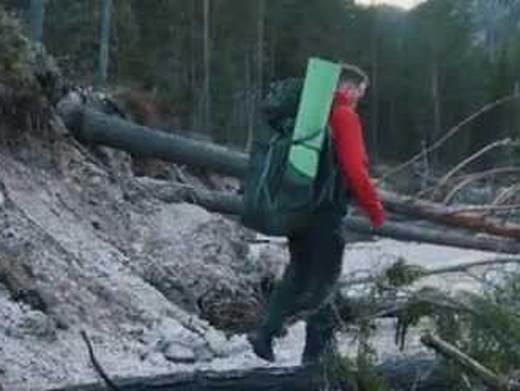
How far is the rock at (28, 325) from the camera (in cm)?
665.2
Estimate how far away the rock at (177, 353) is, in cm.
726.2
